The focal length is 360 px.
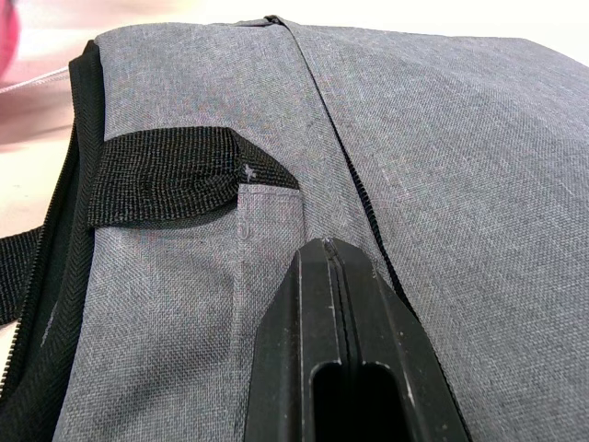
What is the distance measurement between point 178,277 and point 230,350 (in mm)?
24

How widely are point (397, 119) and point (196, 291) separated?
8.3 cm

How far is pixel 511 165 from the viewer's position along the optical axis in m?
0.11

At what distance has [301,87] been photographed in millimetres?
131

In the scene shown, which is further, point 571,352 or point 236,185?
point 236,185

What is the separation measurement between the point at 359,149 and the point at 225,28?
3.62 inches

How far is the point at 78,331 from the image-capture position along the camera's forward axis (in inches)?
3.35

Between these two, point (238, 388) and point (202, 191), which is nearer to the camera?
point (238, 388)

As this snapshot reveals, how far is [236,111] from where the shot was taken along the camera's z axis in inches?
5.02

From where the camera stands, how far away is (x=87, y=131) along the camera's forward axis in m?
0.13

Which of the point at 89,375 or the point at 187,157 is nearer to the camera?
the point at 89,375

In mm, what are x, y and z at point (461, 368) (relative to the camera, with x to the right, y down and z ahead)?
(35, 31, 74)

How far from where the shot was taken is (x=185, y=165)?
113 mm

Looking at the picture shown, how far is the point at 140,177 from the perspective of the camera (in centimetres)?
11.1

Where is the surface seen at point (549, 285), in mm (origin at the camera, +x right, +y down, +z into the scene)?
(60, 16, 84)

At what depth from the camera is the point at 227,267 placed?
0.313 feet

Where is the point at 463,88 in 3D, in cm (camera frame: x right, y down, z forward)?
(6.1, -4.6, 12.8)

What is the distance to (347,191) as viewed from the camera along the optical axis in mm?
105

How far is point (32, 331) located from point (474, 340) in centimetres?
10.6

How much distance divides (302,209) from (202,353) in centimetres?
4.7

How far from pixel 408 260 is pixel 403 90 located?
6.7 cm
